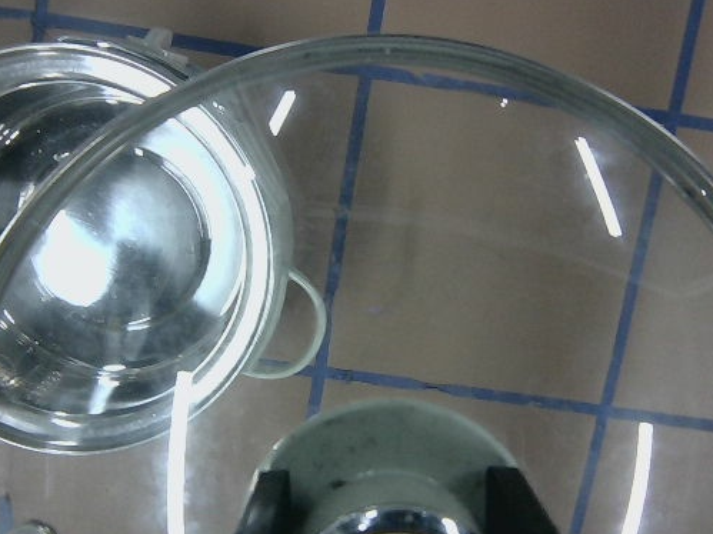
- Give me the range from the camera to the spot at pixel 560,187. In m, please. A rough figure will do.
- 0.49 m.
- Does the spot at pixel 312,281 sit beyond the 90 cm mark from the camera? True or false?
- false
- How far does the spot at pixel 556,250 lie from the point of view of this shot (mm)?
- About 513 mm.
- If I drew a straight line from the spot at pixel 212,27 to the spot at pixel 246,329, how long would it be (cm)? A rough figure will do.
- Roughly 23 cm.
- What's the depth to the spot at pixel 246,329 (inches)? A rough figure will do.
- Around 16 in.
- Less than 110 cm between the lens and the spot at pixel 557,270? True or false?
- true
